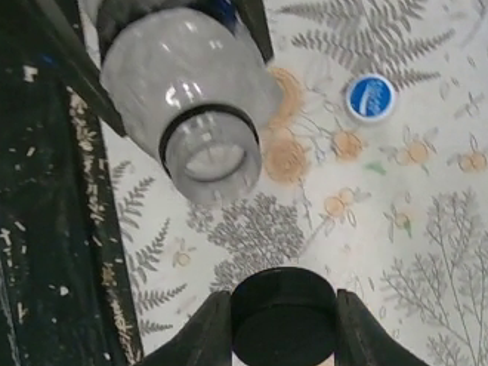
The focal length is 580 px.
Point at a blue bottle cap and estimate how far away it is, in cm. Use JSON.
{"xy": [371, 95], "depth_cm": 34.5}
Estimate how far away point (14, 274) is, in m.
0.389
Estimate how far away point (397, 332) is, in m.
0.354
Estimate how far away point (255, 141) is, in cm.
17.3
